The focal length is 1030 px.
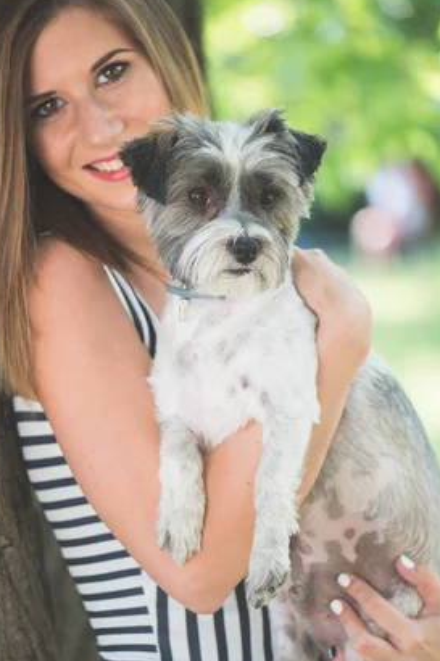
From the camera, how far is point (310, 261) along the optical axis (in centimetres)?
274

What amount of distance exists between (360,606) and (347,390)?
0.57 meters

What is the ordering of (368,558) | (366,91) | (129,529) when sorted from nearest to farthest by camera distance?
(129,529)
(368,558)
(366,91)

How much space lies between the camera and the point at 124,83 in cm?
267

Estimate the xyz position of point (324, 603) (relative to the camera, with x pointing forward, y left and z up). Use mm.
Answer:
(2731, -281, -731)

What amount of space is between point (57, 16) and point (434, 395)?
30.7 ft

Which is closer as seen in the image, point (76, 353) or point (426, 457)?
point (76, 353)

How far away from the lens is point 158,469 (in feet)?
7.88

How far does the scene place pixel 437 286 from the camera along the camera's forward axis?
19.9m

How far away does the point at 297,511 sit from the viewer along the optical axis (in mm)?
2574

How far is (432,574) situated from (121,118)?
1.42 m

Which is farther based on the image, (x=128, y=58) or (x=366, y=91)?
(x=366, y=91)

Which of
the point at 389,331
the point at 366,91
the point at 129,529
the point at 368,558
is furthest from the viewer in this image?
the point at 389,331

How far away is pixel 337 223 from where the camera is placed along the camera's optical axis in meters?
27.3

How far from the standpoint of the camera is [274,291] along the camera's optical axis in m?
2.58

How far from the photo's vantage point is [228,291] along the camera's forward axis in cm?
255

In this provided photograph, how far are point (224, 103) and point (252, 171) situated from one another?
3491 mm

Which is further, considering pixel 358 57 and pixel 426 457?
pixel 358 57

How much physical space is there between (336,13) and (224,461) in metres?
3.12

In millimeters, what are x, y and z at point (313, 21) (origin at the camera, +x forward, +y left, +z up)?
(4942, -439, 1449)

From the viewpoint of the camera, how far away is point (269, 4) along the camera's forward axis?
5.22 m

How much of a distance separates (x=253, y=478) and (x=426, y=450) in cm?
72

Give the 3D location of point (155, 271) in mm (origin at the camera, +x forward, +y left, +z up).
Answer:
(2910, 182, 165)
